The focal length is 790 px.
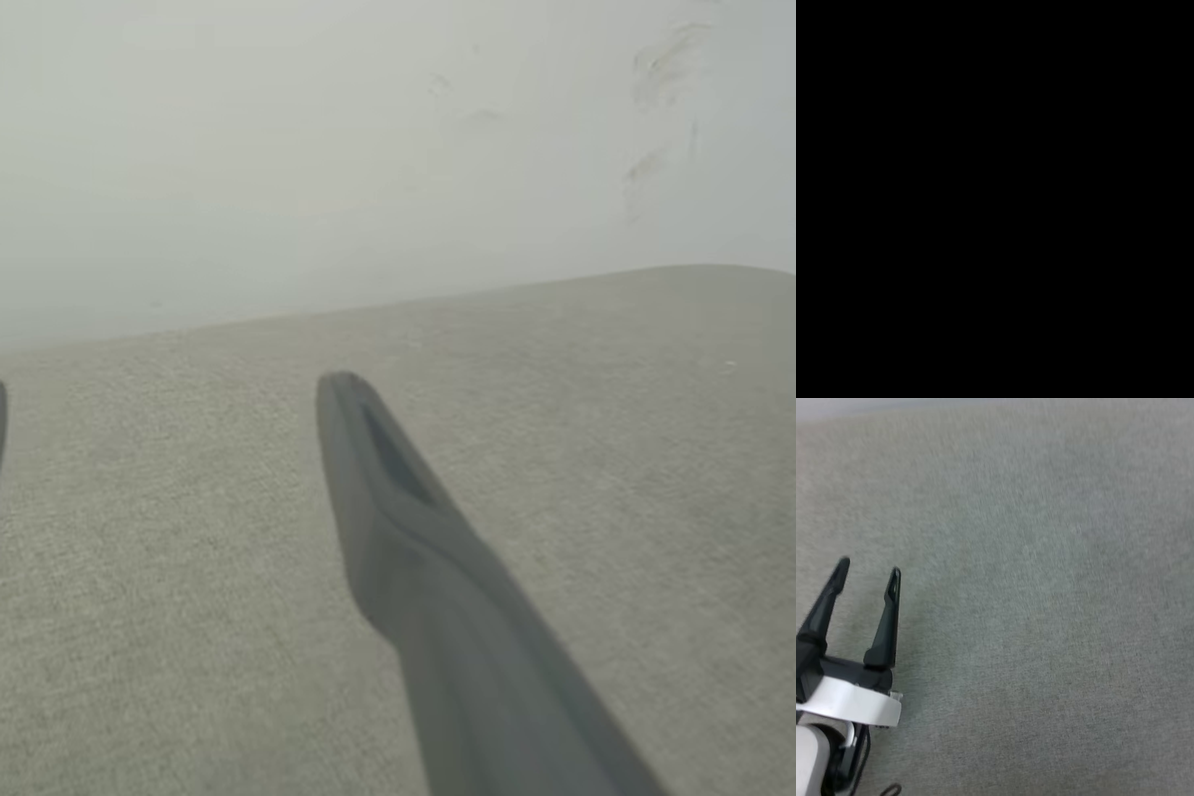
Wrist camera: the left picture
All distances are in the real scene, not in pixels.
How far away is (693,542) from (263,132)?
1.224 ft

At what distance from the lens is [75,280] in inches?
19.94

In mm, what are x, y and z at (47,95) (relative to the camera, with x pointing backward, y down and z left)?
(-433, -183, 206)

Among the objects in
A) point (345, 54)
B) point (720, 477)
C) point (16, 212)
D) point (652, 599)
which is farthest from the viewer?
point (345, 54)

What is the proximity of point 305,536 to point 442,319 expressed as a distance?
20.0 centimetres

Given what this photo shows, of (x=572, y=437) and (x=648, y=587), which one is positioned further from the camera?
(x=572, y=437)

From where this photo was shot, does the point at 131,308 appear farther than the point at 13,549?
Yes

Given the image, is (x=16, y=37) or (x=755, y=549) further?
(x=16, y=37)

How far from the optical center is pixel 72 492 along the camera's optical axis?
26.5 centimetres

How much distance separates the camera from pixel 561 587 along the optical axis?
10.98 inches

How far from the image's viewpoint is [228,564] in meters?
0.25

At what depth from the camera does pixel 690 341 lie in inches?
18.29

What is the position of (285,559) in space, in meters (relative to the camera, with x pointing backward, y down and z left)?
(-0.260, 0.052, 0.036)

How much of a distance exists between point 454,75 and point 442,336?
0.28 meters

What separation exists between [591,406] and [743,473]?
0.06m

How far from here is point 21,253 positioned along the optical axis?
47.4 centimetres

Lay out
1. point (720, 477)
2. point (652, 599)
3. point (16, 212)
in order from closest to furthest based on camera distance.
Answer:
point (652, 599) < point (720, 477) < point (16, 212)

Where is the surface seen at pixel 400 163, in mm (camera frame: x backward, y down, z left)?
(-617, -181, -2)

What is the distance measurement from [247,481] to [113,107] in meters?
0.30

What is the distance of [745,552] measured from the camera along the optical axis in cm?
31.6

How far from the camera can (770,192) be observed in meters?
0.89

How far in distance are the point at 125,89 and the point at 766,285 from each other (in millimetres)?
418

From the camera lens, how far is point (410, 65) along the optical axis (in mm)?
577
